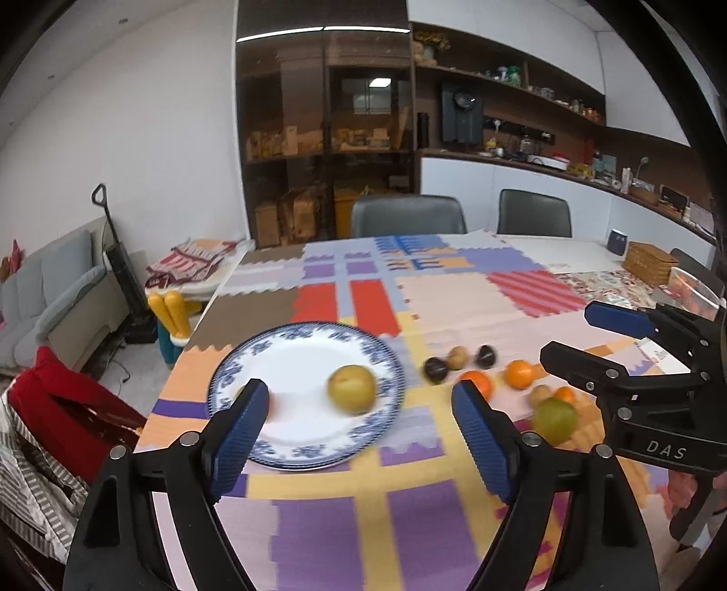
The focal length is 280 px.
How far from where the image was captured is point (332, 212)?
1292mm

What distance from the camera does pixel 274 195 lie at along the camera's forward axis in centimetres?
131.5

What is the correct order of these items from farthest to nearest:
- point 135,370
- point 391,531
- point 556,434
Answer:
1. point 135,370
2. point 556,434
3. point 391,531

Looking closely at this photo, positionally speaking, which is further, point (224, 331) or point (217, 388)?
point (224, 331)

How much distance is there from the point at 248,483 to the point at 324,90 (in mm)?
1386

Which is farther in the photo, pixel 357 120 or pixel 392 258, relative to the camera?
pixel 357 120

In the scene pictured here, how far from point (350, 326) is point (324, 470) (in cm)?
20.0

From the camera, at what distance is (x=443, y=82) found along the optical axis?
3.861 ft

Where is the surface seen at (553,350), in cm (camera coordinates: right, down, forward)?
(10.3, 2.2, 12.3)

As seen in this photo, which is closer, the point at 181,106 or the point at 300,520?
the point at 300,520

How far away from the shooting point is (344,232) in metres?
1.356

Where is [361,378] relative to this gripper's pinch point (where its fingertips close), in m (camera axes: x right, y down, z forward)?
(0.002, 0.029, 0.121)

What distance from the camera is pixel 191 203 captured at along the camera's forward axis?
4.625 ft

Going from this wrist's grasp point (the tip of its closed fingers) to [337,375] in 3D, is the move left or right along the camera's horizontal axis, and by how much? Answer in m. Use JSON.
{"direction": "left", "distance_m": 0.021}

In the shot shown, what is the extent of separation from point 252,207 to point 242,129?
40.7cm

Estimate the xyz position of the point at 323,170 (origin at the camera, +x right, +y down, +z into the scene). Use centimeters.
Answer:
(-17.6, -66.6, 121.7)

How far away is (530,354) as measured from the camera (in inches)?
12.89

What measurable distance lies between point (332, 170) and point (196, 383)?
3.865 ft

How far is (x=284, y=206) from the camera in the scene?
4.402ft

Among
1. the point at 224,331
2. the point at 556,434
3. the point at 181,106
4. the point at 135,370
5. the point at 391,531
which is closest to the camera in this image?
the point at 391,531

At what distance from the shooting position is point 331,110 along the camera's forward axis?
3.682ft

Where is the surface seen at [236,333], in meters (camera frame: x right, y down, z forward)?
(-0.186, 0.037, 0.390)

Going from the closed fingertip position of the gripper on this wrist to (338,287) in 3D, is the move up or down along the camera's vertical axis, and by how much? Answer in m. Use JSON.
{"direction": "up", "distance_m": 0.073}

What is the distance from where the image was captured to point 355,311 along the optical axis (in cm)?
43.6

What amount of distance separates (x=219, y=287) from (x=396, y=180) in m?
1.200

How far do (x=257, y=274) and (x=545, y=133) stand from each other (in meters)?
2.095

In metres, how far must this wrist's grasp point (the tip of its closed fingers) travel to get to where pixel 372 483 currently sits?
0.135
